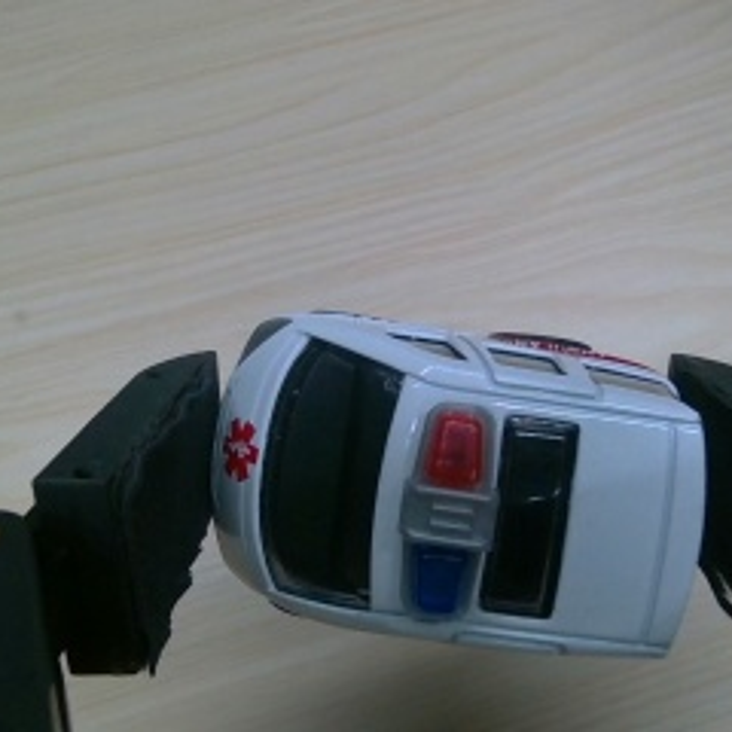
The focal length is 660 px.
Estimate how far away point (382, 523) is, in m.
0.069
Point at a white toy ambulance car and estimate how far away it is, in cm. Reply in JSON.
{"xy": [462, 474], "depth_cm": 6.6}
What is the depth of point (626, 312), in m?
0.186
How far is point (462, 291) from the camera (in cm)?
19.3
